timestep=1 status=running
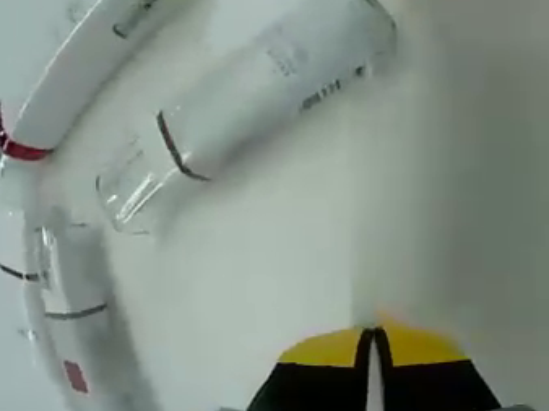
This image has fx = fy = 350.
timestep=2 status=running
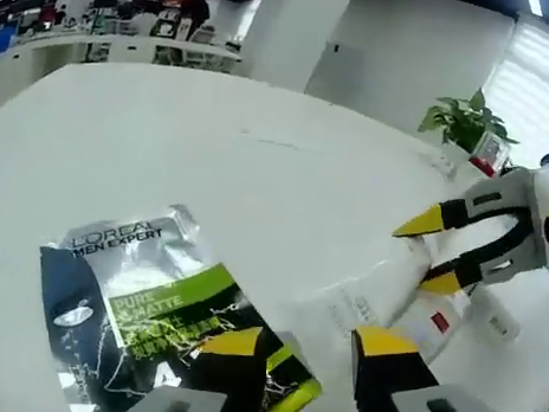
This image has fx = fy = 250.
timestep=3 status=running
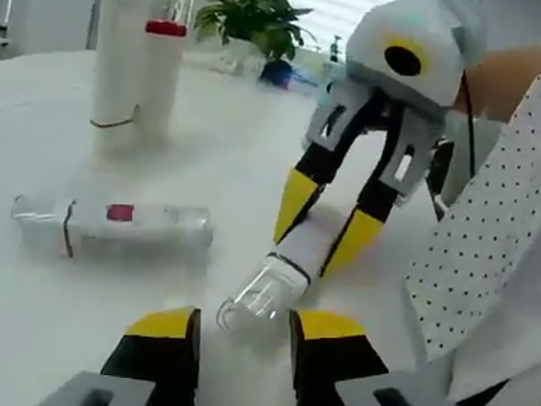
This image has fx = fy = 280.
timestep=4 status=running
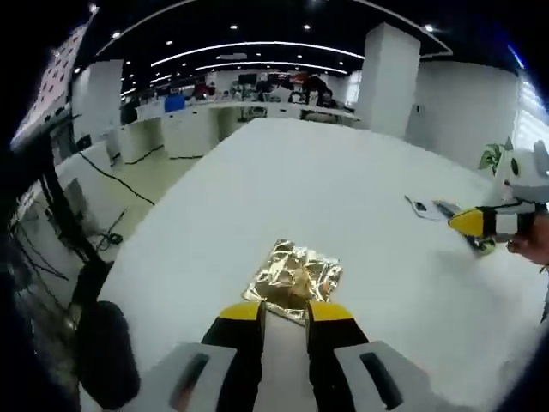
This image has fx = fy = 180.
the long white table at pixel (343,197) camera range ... 242 mm
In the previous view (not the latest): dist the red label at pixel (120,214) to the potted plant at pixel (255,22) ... 854 mm
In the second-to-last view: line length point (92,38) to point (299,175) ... 3609 mm
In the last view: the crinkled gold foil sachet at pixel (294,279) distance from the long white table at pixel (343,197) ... 153 mm
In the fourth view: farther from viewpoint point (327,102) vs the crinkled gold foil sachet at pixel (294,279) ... point (327,102)
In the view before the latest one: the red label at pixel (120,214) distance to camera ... 138 mm
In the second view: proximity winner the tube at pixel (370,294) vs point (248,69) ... the tube at pixel (370,294)
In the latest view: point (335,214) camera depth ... 210 mm
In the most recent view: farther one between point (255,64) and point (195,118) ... point (255,64)
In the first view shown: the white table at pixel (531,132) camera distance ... 103 mm
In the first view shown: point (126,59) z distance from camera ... 155 mm
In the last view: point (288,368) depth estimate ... 82 mm
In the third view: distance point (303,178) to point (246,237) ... 60 mm
